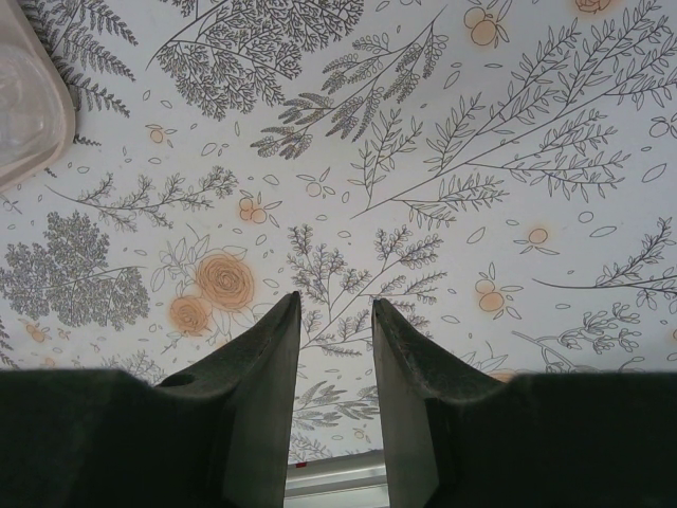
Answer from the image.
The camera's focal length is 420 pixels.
Which lies at the greater depth: the point at [635, 22] or the point at [138, 232]? Tell me briefly.
Answer:
The point at [138, 232] lies farther out.
ok so the point at [557, 102] and the tray at [26, 95], which one is further away from the camera in this shot
Tell me briefly.
Answer:
The tray at [26, 95] is the farther one.
Would you say the point at [20, 100] is behind the point at [520, 181], depth-wise, from the camera's view? Reply YES or NO.
Answer:
YES
What distance is the point at [641, 238] from the camera at, in cm? Tell me briefly.
Answer:
Approximately 19.5 cm.
what depth is the point at [183, 83] at
I need it in cm. Tell me briefly.
Answer:
Depth: 21.6 cm.
